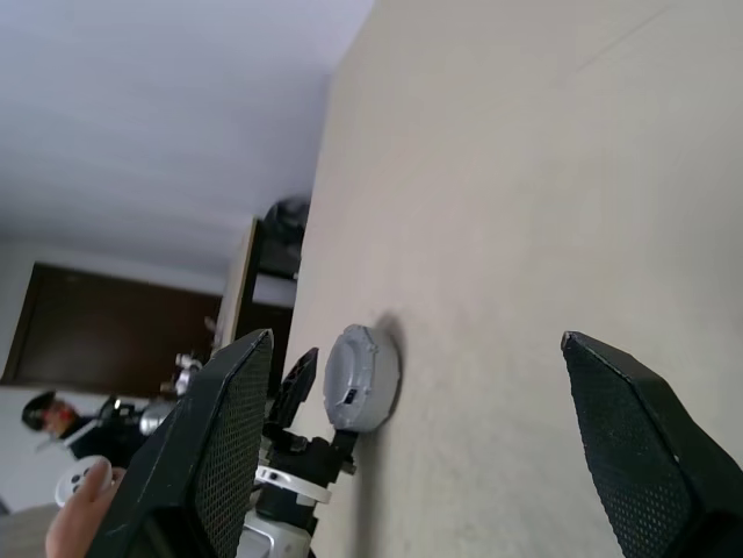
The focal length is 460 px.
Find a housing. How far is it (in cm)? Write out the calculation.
Pixel: (361, 378)
Opposite edges: (354, 431), (369, 327)
Span in the image = sqrt((369 - 354)^2 + (431 - 327)^2) = 105 px
Physical span ≈ 8.5 cm
Depth = focal length * physical span / span in the image = 460 * 8.5 / 105 = 37.2 cm
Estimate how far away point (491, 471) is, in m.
0.25
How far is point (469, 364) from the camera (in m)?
0.29
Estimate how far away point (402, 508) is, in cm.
32.8
